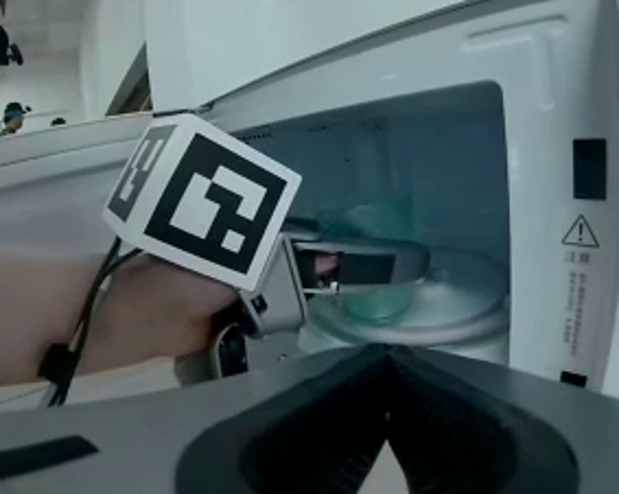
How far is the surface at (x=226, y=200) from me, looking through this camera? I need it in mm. The surface at (x=226, y=200) sits about 157 millimetres away.
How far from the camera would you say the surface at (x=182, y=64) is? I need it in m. About 0.617 metres.
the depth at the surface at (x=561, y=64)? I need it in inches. It's 3.0 inches away.
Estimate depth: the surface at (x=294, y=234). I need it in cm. It's about 18.3 centimetres away.
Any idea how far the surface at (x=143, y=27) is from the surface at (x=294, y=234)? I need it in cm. Roughly 133.4 centimetres in a straight line.
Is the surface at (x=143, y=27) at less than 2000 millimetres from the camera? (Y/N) Y
